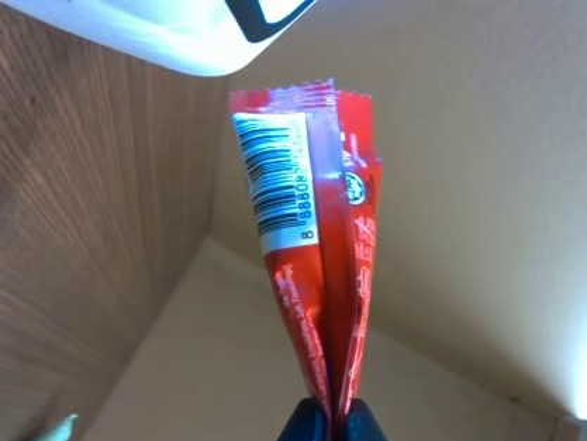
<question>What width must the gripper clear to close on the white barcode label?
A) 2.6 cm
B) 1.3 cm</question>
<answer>B</answer>
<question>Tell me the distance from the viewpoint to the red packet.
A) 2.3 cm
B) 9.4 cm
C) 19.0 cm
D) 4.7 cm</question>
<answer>B</answer>
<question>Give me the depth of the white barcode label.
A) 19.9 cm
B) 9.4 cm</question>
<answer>B</answer>
